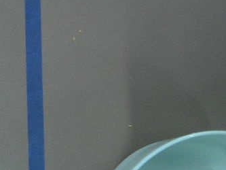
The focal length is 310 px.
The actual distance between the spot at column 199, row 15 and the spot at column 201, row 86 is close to 5 centimetres.
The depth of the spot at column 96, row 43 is 20 centimetres.
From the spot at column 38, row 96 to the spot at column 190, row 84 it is 10 centimetres.
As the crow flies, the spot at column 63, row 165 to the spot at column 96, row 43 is 8 centimetres.
